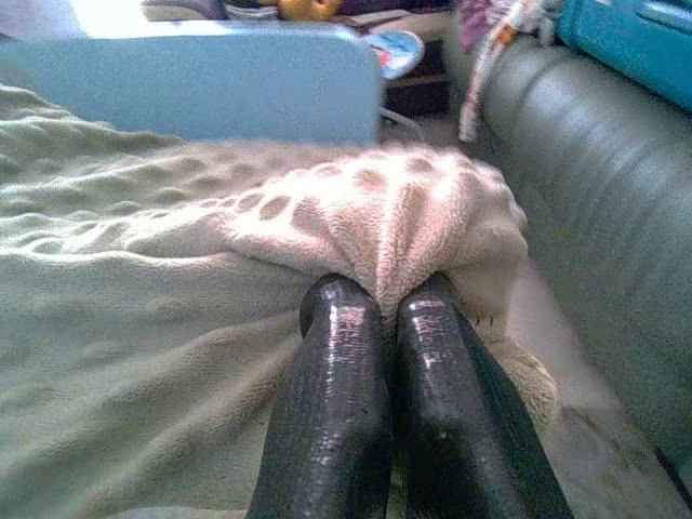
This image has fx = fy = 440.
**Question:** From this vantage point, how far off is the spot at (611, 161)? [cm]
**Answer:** approximately 59.9 centimetres

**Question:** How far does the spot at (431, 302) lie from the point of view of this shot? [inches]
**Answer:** approximately 3.0 inches

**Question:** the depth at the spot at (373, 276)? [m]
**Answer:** approximately 0.084 metres

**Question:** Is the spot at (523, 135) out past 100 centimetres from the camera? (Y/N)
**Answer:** N

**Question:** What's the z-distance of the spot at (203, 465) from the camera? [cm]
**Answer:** approximately 9.6 centimetres

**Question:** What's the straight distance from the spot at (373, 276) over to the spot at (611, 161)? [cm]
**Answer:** approximately 63.3 centimetres

